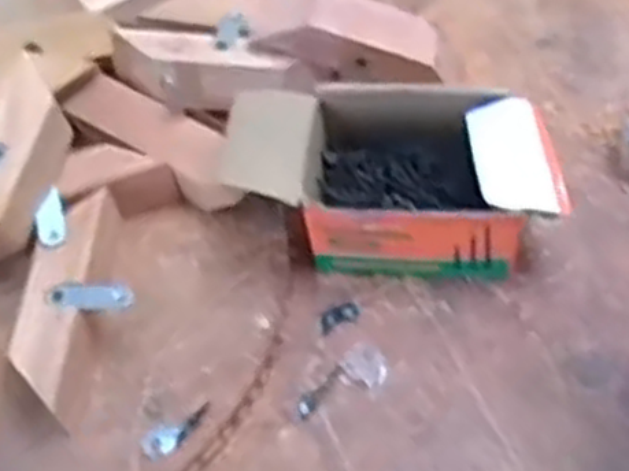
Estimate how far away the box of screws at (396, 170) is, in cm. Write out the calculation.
Opposite edges: (221, 178), (566, 186)
True span ≈ 22.8 cm
Span in pixels = √((566 − 221)² + (186 − 178)²) = 345 px
Focal length ≈ 1010 px
Distance = focal length × true span / span in pixels = 1010 × 22.8 / 345 = 66.7 cm
